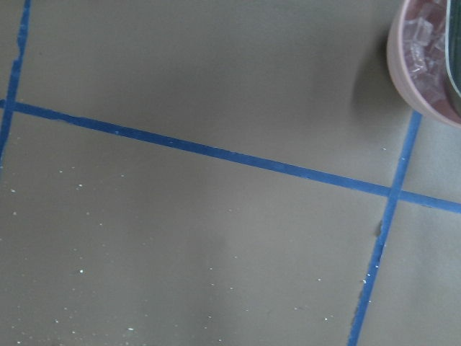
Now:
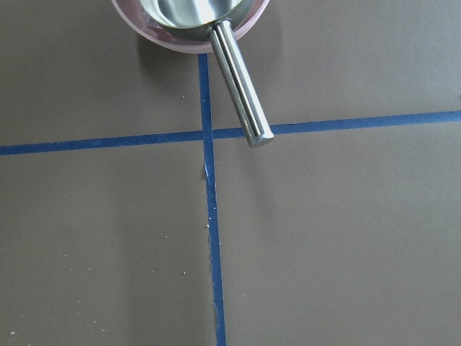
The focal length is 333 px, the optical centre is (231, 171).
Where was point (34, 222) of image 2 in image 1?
[188, 226]
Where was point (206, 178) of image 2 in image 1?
[378, 235]
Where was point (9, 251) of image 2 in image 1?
[151, 248]
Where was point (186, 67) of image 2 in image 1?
[397, 120]
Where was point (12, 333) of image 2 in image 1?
[130, 329]
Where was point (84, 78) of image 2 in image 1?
[288, 96]
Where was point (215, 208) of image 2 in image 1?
[376, 267]
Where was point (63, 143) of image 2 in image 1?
[244, 155]
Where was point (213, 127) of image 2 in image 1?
[403, 188]
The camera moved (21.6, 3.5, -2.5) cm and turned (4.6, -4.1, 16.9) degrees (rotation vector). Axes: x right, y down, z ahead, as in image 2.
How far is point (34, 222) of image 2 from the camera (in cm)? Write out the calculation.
Same point in image 1: (188, 226)
Lens distortion: small
Without the rotation = (188, 226) rotated by (-4.6, 4.1, -16.9) degrees = (233, 260)
Parallax in x = 233 - 34 = 199 px
Pixels from centre = 233 - 231 = 2 px
Depth = (focal length * move right - pixels from centre * move ahead) / parallax = (333 * 21.6 - 2 * (-2.5)) / 199 = (7192.8 - (-5)) / 199 = 7197.8 / 199 = 36.2 cm
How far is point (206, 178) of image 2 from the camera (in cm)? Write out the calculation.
Same point in image 1: (378, 235)
Lens distortion: small
Without the rotation = (378, 235) rotated by (-4.6, 4.1, -16.9) degrees = (427, 214)
Parallax in x = 427 - 206 = 221 px
Pixels from centre = 427 - 231 = 196 px
Depth = (focal length * move right - pixels from centre * move ahead) / parallax = (333 * 21.6 - 196 * (-2.5)) / 221 = (7192.8 - (-490)) / 221 = 7682.8 / 221 = 34.8 cm
